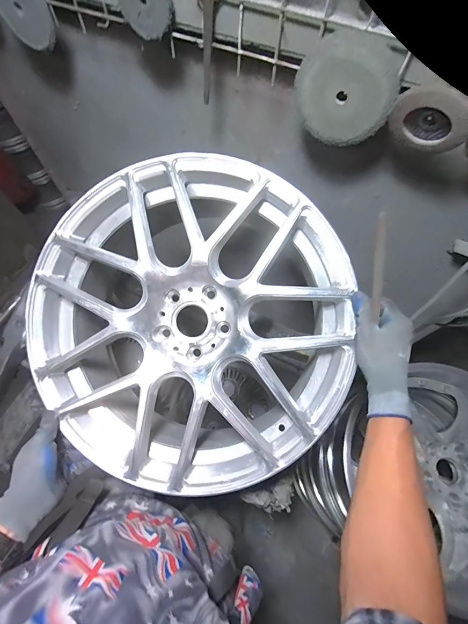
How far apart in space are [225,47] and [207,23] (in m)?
0.033

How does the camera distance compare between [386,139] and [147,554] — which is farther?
[386,139]

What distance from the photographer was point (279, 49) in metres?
0.389

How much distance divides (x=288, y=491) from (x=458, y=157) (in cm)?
61.1

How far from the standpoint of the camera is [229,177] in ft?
1.600

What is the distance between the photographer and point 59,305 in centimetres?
51.7

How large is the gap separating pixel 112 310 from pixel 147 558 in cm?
33.2

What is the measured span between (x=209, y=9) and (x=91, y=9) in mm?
201

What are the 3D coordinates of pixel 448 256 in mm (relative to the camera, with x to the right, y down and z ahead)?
(411, -105, 572)

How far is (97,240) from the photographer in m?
0.530

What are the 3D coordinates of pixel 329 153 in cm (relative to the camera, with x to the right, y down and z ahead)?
(16.9, -28.0, 53.0)

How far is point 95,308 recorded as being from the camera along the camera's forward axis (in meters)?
0.475

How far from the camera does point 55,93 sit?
67.2 centimetres

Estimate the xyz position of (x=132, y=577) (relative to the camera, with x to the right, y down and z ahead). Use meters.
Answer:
(-0.093, 0.244, 0.275)

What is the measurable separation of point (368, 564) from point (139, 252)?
1.559ft

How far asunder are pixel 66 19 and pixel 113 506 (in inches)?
31.62

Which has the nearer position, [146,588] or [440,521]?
[146,588]

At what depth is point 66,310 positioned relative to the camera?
525 millimetres

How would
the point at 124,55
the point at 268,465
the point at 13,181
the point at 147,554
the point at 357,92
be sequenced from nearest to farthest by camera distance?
the point at 147,554 < the point at 357,92 < the point at 268,465 < the point at 124,55 < the point at 13,181

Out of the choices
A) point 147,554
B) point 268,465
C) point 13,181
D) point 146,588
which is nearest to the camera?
point 146,588

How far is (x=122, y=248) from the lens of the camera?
21.82 inches

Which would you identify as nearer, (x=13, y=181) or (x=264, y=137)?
(x=264, y=137)

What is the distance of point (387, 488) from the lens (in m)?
0.306
